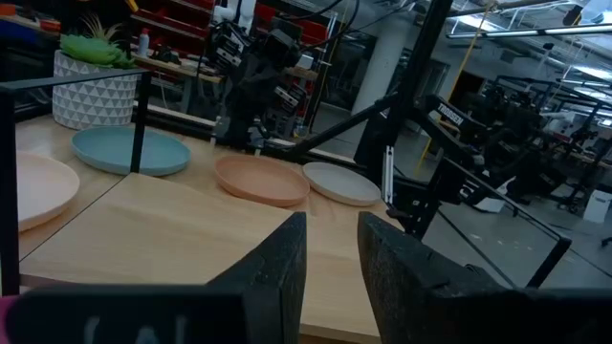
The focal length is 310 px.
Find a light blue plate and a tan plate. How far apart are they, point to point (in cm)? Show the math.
Light blue plate: at (100, 143), depth: about 55.6 cm
Tan plate: at (262, 182), depth: about 63.1 cm
Offset across the image: about 29.2 cm
Depth offset = 63.1 - 55.6 = 7.5 cm
Total distance = sqrt(offset across the image^2 + depth offset^2) = sqrt(29.2^2 + 7.5^2) = 30.1 cm
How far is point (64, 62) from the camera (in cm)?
56.3
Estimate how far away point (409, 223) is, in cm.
71.1
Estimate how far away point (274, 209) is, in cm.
45.2
